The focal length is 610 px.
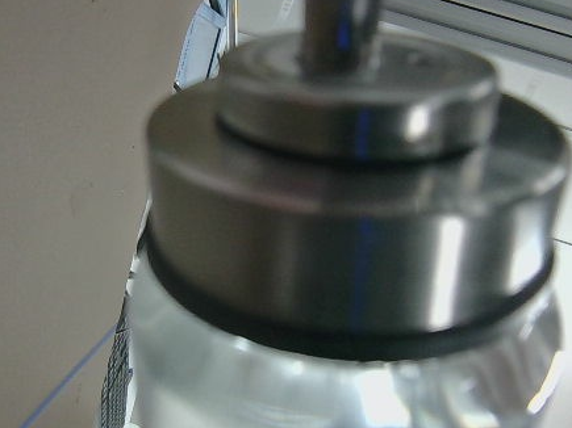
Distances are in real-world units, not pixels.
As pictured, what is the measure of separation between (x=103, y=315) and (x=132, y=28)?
0.947 ft

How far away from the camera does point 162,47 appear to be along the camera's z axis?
51.1 centimetres

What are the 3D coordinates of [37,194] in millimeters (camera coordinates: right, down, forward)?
(-151, -12, 362)

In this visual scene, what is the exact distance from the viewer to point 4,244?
34.0cm

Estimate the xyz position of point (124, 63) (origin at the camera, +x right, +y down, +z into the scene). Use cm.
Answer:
(-11.7, -10.9, 43.5)

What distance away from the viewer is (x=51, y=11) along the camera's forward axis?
314 mm

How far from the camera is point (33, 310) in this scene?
40.9 cm

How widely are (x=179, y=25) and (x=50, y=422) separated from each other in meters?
0.373

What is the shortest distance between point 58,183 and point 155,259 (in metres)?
0.098

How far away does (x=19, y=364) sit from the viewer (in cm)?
41.5

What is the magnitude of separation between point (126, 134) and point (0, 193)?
18.1 centimetres

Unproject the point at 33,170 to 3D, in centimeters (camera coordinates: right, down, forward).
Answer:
(-14.7, -2.6, 34.6)

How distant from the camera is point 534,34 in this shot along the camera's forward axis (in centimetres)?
50.0

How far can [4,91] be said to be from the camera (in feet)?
0.955

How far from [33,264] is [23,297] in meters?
0.022

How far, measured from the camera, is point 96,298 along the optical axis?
546mm

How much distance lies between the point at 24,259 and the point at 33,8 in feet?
0.511

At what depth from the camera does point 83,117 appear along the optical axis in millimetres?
393

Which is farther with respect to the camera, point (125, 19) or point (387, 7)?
point (387, 7)
